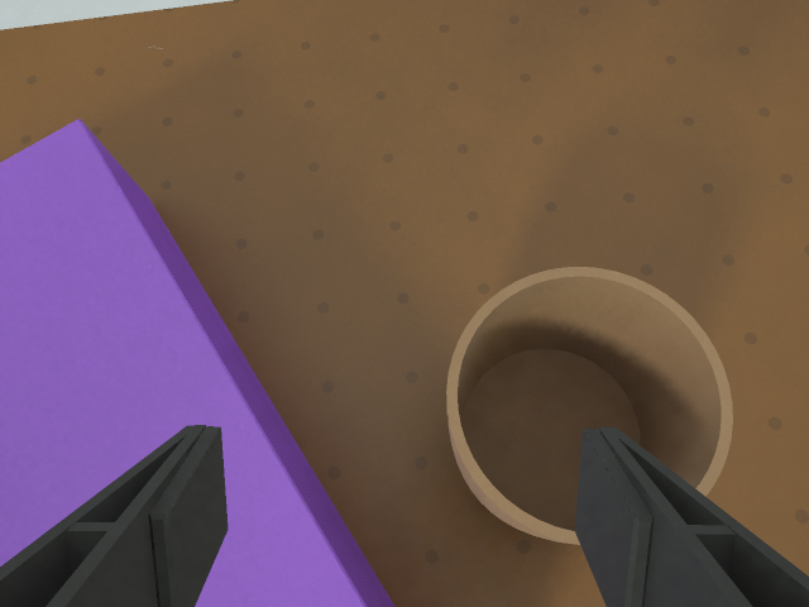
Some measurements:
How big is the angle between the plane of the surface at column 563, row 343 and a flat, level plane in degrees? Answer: 86
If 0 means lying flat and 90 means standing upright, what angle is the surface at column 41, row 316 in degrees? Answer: 0
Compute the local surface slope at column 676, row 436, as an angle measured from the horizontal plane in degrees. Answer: 88
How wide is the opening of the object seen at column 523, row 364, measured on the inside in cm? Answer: 6
